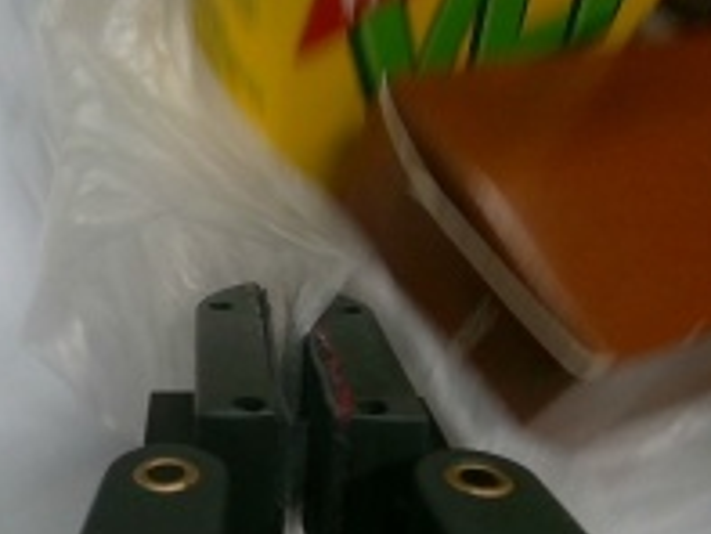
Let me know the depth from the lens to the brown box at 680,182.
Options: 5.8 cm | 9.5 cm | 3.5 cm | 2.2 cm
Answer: 9.5 cm
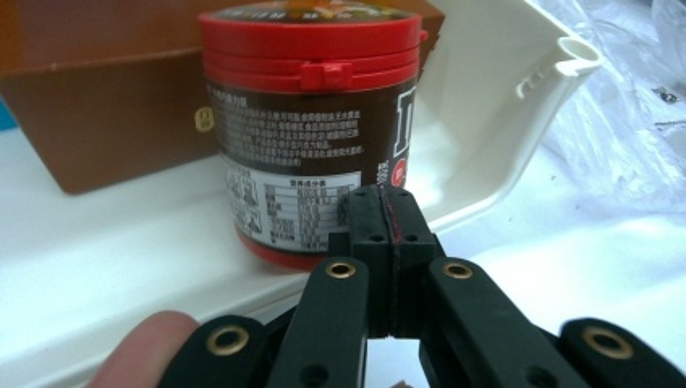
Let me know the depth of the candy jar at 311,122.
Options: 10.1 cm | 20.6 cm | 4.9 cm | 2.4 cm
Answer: 10.1 cm
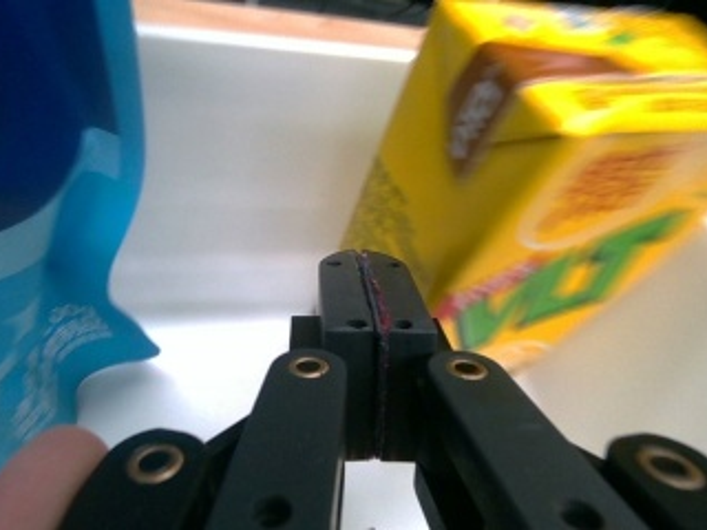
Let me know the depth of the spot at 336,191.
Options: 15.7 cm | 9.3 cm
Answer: 15.7 cm
